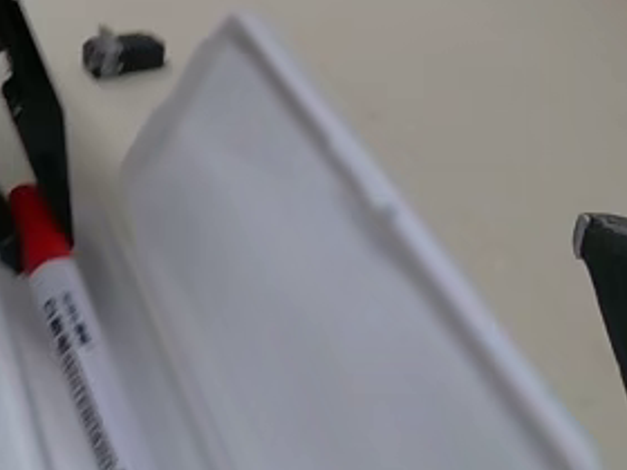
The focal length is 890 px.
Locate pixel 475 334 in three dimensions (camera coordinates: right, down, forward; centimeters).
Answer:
(3.5, 2.2, 20.4)

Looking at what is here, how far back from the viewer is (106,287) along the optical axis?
310 mm

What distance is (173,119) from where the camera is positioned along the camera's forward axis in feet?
1.00

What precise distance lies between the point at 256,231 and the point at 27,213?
6.8 centimetres

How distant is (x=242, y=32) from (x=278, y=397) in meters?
0.12

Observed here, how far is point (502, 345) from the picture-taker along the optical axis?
199 millimetres

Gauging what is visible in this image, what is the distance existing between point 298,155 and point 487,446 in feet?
0.32

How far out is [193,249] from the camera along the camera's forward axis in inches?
11.39

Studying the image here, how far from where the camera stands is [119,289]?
31.0 cm

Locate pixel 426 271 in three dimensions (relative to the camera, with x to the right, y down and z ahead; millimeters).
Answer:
(26, 8, 217)

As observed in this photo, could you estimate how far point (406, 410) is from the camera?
0.22m

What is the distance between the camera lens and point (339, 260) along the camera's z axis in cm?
24.0

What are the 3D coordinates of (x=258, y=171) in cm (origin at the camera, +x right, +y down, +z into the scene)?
(-1.7, -2.0, 27.0)

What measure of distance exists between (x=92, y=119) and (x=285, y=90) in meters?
0.15

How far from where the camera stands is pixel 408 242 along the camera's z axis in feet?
0.72

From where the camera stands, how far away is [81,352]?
9.12 inches

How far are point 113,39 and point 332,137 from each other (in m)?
0.19
